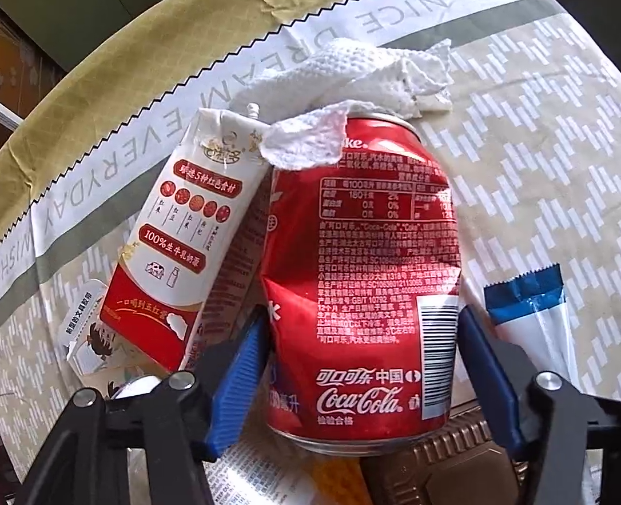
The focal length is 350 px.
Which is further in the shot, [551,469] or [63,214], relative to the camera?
[63,214]

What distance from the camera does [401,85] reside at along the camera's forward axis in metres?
0.137

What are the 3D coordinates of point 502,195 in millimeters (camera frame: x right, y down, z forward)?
(93, -27, 152)

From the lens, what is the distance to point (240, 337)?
0.319 feet

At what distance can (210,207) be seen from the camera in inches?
5.80

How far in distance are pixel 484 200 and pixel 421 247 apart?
74 mm

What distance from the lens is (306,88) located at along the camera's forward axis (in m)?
0.150

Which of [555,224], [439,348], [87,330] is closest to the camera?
[439,348]

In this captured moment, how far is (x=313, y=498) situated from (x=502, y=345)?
89 millimetres

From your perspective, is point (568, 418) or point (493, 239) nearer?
point (568, 418)

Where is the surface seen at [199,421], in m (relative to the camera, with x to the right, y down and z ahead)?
(-0.027, 0.039, 0.072)

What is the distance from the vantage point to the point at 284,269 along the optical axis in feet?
0.344

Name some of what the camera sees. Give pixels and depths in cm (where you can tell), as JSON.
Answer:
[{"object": "brown plastic tray", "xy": [454, 497], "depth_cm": 9.8}, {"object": "small card", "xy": [82, 337], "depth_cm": 17.3}, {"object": "orange mesh", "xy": [345, 480]}, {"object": "crumpled white tissue", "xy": [362, 85], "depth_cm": 13.8}, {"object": "dented red Coca-Cola can", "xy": [362, 285], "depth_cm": 10.1}]

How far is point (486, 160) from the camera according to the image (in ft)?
0.514

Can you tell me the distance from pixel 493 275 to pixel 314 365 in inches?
3.94

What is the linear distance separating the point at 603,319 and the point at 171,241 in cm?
21.1

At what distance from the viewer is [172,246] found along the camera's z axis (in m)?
0.148

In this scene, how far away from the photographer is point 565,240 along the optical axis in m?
0.141
